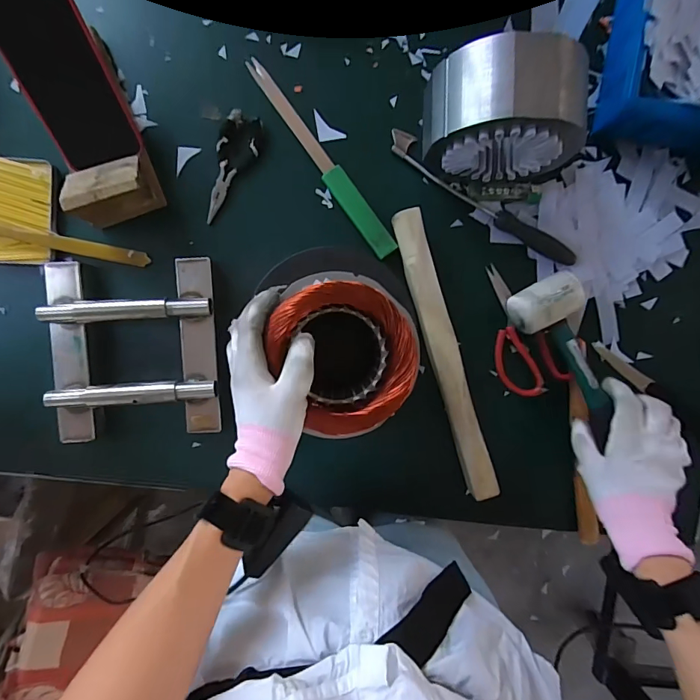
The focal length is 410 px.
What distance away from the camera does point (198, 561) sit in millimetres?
292

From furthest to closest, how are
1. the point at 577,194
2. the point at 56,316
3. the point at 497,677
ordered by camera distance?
1. the point at 577,194
2. the point at 56,316
3. the point at 497,677

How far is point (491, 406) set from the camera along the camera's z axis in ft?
2.052

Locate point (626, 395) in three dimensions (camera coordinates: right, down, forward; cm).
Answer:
(27.1, 4.4, 40.6)

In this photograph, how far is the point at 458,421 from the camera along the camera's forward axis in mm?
471

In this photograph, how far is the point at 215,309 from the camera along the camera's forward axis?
47.3cm

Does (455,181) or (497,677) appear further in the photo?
(455,181)

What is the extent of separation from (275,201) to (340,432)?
0.282 metres

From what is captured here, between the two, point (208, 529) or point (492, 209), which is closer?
point (208, 529)

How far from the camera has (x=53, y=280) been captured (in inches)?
17.84

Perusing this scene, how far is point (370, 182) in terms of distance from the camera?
0.478 metres

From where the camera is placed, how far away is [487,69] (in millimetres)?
362

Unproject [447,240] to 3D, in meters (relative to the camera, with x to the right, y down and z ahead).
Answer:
(0.119, -0.134, 0.506)

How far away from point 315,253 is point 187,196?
161mm

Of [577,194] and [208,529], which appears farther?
[577,194]

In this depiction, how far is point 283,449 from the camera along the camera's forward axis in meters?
0.328

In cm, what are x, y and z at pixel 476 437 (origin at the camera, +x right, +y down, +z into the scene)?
(14.4, 9.9, 47.3)

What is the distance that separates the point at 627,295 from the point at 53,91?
2.212 feet

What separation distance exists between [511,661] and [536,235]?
430mm

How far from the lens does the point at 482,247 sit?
49.8cm

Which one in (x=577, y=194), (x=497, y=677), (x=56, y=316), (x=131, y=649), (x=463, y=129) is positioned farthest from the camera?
(x=577, y=194)

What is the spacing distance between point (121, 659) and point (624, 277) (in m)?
0.589

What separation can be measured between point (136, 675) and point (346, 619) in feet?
0.474
